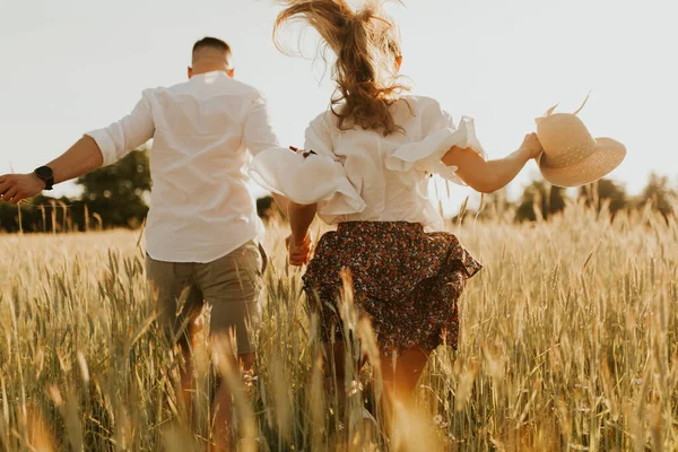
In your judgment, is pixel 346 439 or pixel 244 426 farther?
pixel 346 439

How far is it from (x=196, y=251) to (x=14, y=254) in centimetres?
121

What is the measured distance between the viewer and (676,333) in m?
2.21

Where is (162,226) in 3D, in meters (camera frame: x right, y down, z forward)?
(-0.63, 0.00, 2.18)

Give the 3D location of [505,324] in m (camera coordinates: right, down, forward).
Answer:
(0.40, 0.24, 1.47)

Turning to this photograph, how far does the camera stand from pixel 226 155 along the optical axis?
2.17 meters

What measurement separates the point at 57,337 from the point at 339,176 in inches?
39.0

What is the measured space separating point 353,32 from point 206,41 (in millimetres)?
738

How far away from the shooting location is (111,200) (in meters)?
38.4

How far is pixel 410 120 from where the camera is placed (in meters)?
1.93

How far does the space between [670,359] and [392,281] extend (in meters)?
0.96

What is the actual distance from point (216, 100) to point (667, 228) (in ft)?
8.81

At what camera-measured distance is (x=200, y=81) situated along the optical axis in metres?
2.23

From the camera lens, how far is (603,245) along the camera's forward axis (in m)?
3.05

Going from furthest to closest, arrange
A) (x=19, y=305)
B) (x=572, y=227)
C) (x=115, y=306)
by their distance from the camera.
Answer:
(x=572, y=227) > (x=19, y=305) > (x=115, y=306)

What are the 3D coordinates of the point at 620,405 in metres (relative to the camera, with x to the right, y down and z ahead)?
(0.72, 0.46, 1.58)

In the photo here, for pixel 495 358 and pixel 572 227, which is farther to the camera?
pixel 572 227

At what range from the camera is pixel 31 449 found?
1.08 m

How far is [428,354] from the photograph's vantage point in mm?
1906

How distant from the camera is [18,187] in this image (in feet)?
5.89

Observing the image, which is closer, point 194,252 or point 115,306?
point 115,306

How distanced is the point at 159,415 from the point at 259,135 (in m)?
0.98

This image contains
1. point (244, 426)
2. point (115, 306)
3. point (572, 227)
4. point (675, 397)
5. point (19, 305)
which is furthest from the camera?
point (572, 227)
